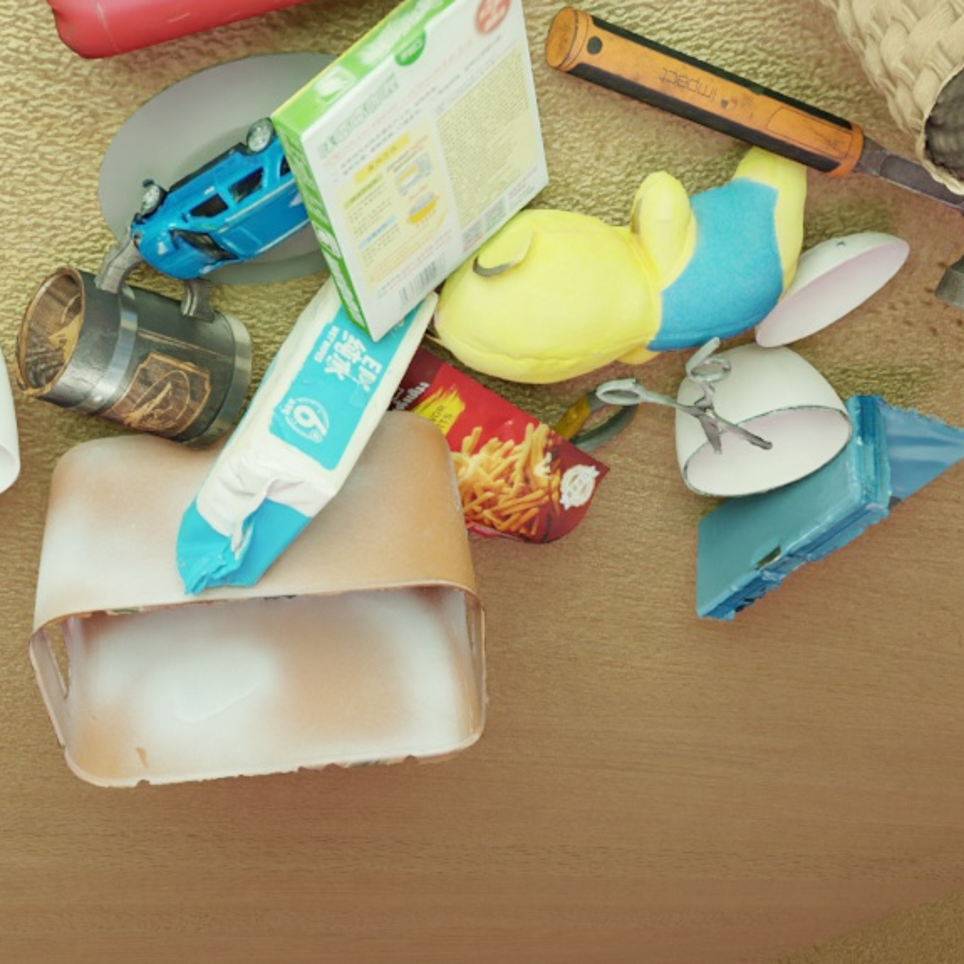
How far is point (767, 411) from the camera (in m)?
1.014
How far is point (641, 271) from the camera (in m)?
0.831
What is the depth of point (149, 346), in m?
0.808
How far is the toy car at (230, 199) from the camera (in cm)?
76.6
